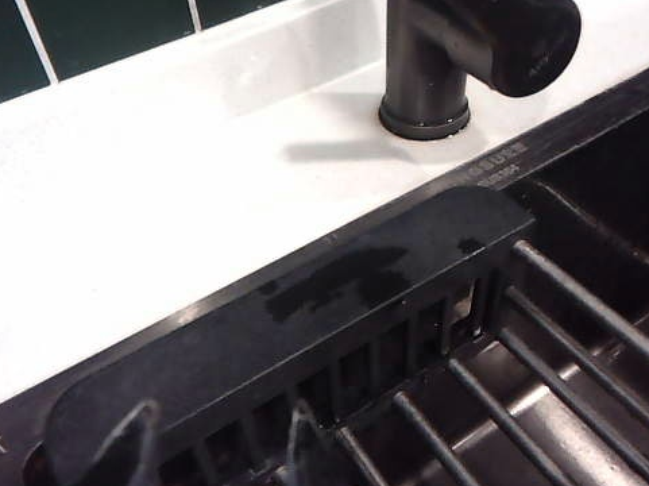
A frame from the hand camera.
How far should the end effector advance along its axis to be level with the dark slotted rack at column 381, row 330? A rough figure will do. 12 centimetres
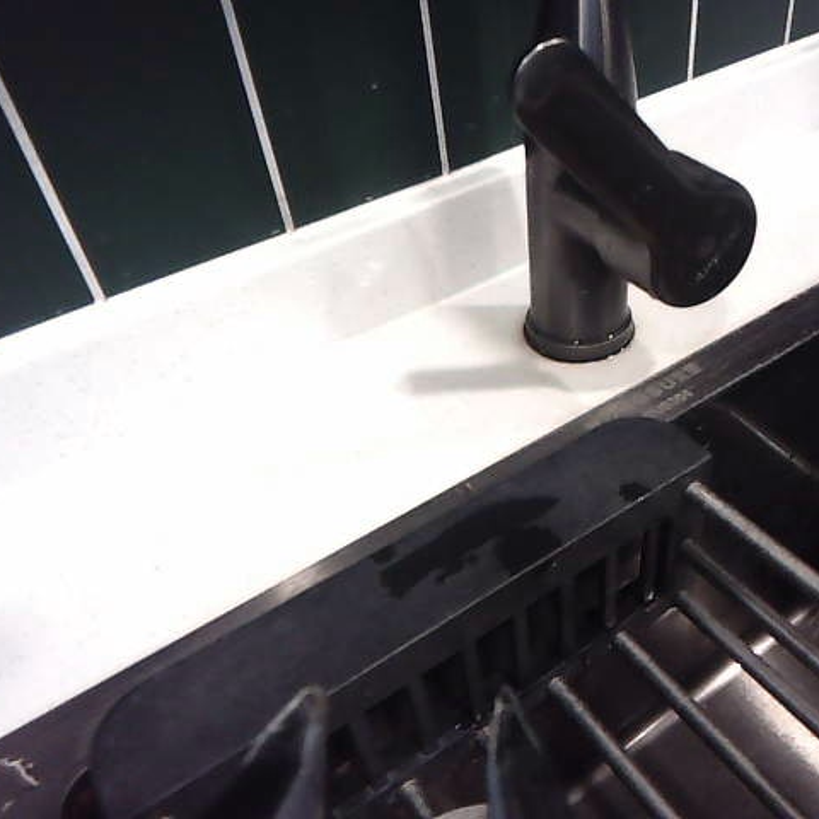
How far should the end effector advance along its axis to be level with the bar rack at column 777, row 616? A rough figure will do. 14 centimetres
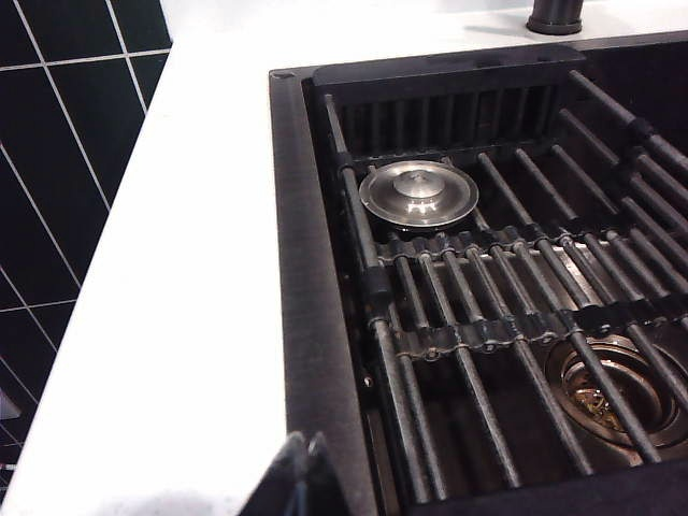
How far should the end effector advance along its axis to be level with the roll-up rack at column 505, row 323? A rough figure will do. 16 centimetres
